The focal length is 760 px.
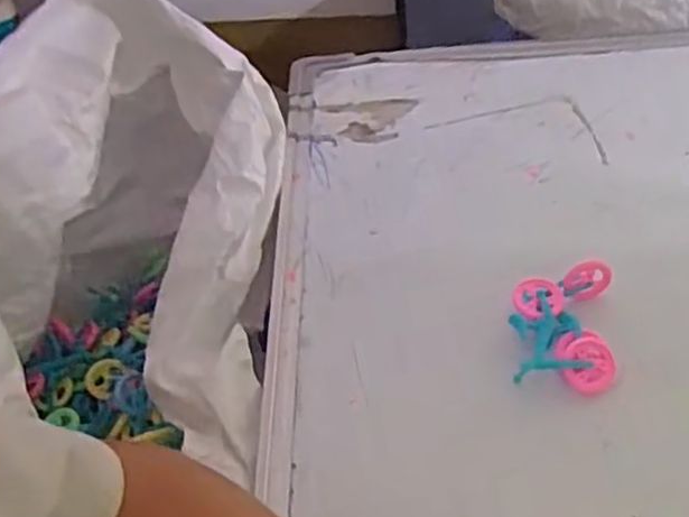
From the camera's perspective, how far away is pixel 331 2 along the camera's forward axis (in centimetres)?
127.4

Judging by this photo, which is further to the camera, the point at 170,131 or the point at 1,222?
the point at 170,131

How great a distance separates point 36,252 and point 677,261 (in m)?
0.382

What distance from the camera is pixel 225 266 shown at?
0.494m

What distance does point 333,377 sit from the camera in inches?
17.13

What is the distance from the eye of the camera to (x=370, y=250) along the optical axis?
50.2 centimetres

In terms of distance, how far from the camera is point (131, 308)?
66.9 centimetres

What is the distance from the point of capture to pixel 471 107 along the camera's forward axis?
587 mm

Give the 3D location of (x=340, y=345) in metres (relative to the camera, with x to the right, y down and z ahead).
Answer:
(-0.001, 0.051, 0.447)

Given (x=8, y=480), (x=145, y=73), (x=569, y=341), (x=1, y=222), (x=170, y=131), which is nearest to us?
(x=8, y=480)

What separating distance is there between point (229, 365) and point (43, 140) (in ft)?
0.586

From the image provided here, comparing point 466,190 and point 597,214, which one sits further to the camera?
point 466,190

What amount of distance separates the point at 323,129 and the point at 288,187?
0.070 meters

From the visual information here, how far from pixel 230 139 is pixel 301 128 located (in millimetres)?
73

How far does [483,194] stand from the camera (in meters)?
0.523

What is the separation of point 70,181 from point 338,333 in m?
0.188

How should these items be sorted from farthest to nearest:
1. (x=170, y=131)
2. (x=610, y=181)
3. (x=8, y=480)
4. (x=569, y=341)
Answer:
1. (x=170, y=131)
2. (x=610, y=181)
3. (x=569, y=341)
4. (x=8, y=480)

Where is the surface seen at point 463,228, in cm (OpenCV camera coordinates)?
(8.1, -2.0, 50.5)

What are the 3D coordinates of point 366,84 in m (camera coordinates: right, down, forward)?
(0.021, -0.139, 0.622)

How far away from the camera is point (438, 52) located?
0.644m

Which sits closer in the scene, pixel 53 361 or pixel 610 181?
pixel 610 181

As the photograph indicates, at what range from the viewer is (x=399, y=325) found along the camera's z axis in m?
0.455

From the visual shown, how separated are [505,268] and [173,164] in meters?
0.312
